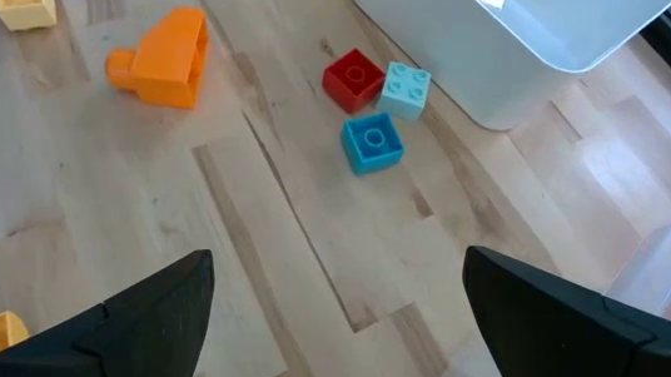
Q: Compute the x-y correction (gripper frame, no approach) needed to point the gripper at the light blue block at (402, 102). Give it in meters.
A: 0.054m to the right / 0.021m up
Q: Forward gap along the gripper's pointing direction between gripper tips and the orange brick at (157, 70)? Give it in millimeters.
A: About 179mm
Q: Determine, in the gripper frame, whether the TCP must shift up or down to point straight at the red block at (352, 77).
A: Up
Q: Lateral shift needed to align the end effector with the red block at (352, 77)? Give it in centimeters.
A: 2.0cm to the right
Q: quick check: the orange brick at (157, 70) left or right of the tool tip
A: Left
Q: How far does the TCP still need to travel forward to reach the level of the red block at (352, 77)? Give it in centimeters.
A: About 21.1cm
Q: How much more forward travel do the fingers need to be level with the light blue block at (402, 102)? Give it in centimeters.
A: About 19.9cm
